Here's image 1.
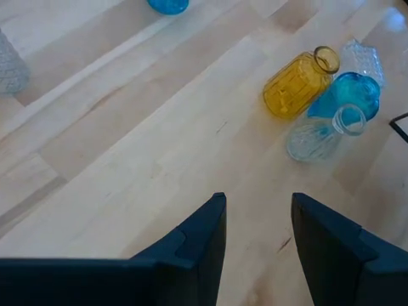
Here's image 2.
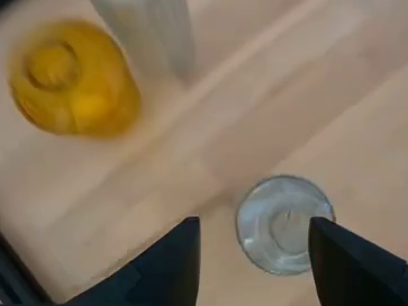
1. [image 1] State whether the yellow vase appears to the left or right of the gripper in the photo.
right
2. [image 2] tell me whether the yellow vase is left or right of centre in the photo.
left
